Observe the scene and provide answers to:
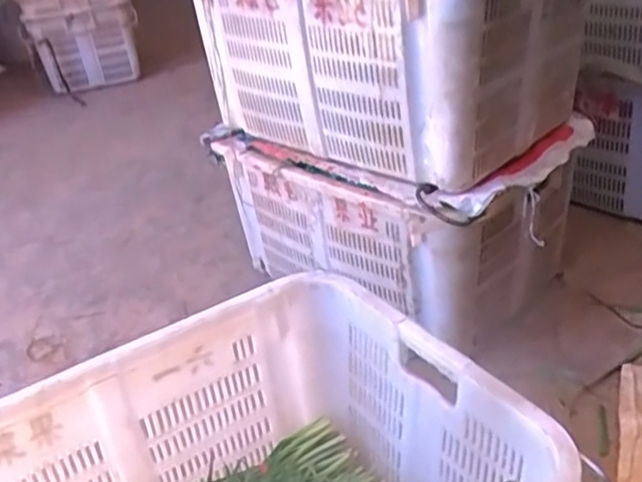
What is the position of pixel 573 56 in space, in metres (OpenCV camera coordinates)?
(0.457, -0.335, 1.229)

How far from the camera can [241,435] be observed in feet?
3.39

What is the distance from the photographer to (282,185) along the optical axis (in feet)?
4.79

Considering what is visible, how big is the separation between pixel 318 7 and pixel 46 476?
0.82 meters

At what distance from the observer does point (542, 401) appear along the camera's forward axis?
1263mm

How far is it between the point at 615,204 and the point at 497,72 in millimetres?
742

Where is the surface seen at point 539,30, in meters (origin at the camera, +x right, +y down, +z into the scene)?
(0.352, -0.339, 1.093)

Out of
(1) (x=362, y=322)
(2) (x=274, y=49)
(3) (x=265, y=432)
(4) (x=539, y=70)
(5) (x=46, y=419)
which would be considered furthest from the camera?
(2) (x=274, y=49)

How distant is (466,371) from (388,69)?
1.763 feet

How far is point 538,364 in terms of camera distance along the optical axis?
1.32m

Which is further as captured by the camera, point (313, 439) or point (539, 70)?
point (539, 70)

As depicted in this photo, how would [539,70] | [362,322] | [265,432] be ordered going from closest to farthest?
[362,322]
[265,432]
[539,70]

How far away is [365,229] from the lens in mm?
1311

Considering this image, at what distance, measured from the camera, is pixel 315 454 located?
101.9 cm

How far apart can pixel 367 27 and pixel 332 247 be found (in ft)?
1.62

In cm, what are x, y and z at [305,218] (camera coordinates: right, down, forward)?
(-3.5, -4.8, 146.7)

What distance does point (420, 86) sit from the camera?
107.1 centimetres

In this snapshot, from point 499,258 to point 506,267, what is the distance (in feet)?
0.17

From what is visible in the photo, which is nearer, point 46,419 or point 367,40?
point 46,419

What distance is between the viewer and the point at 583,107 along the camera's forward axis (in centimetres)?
158.2

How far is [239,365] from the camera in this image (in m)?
0.98

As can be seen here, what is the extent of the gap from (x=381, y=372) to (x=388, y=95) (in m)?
0.47

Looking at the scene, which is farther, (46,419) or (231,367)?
(231,367)
